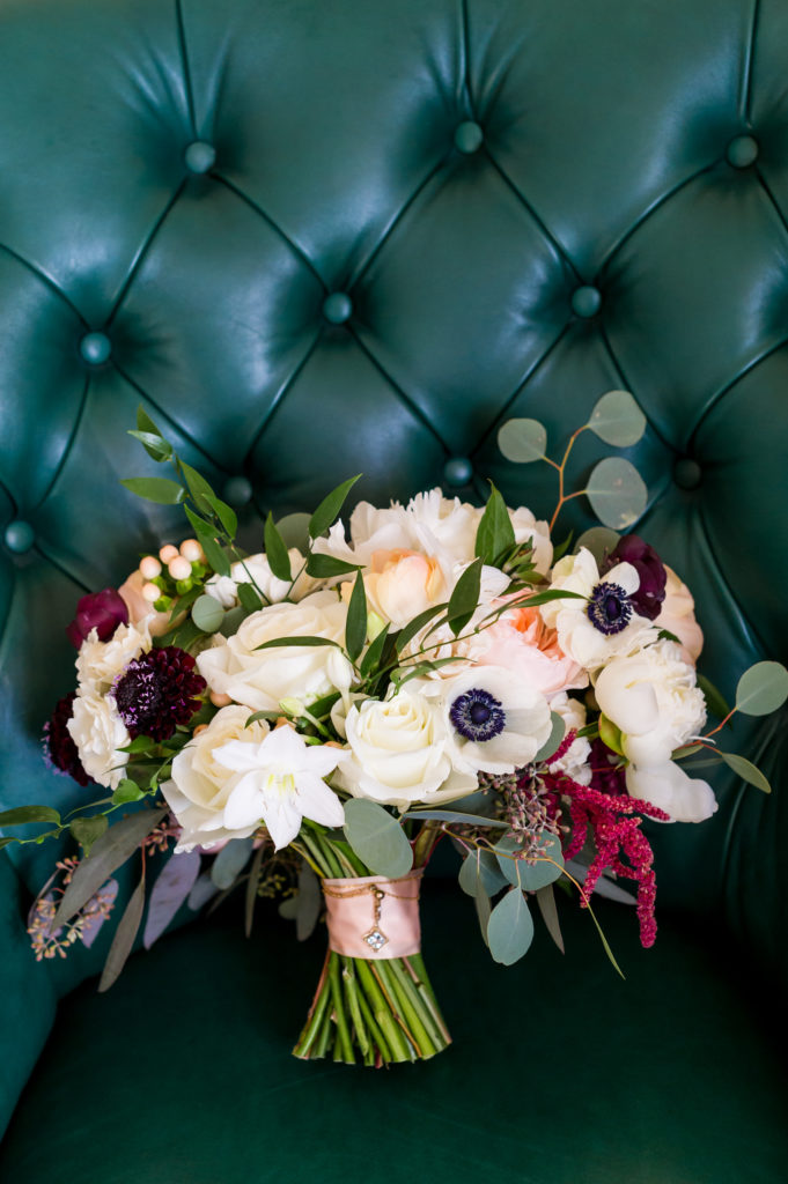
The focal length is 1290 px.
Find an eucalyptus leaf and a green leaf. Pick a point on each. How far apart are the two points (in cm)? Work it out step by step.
Eucalyptus leaf: at (105, 859), depth: about 68.2 cm
Green leaf: at (124, 937), depth: about 70.6 cm
Difference across the image: about 4.7 cm
Depth difference = 70.6 - 68.2 = 2.4 cm
Straight-line distance = sqrt(difference across the image^2 + depth difference^2) = sqrt(4.7^2 + 2.4^2) = 5.3 cm
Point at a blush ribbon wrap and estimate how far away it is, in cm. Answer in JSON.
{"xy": [374, 916], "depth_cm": 70.4}
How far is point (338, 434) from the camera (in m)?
0.828
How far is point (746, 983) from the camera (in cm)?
76.5
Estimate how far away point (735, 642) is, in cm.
79.5
